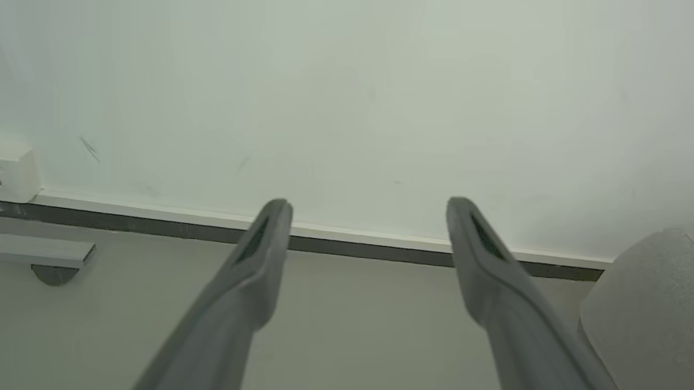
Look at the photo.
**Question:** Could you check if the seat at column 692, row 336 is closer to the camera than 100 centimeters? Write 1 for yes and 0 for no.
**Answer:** 1

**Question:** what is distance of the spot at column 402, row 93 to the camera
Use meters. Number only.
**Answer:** 0.591

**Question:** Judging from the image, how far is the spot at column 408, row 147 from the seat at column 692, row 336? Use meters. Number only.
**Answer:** 0.435

